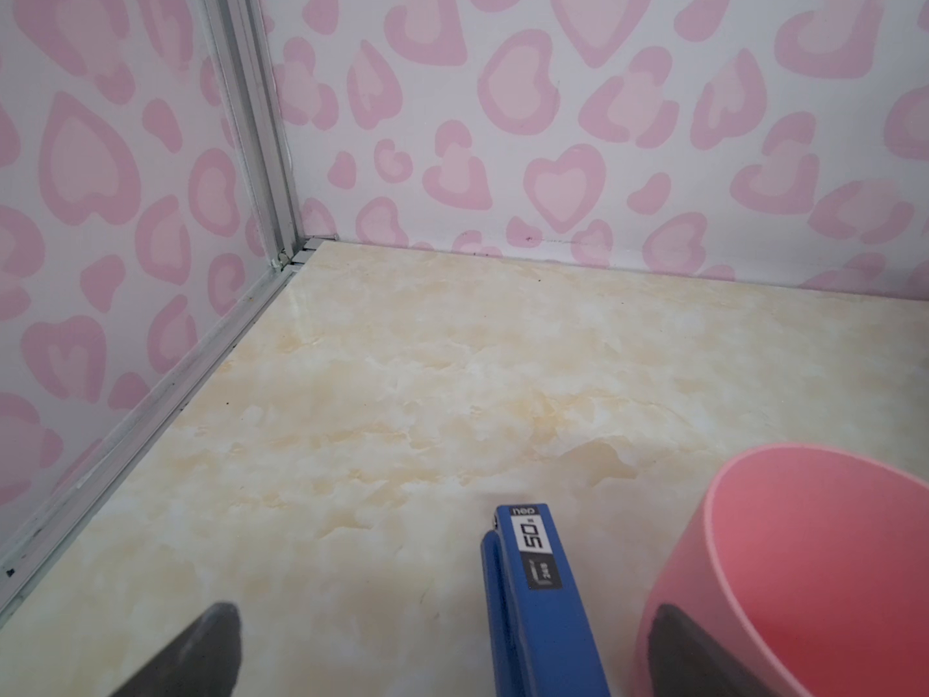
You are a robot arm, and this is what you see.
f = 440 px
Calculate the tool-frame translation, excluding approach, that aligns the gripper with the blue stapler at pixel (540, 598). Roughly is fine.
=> 4 cm to the right; 5 cm down
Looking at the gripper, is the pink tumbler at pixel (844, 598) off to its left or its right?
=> Right
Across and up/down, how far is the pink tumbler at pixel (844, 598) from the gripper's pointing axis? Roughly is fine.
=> 14 cm to the right; 4 cm down
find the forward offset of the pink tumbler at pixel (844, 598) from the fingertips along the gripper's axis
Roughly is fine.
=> 4 cm
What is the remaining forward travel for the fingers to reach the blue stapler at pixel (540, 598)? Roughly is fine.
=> 5 cm
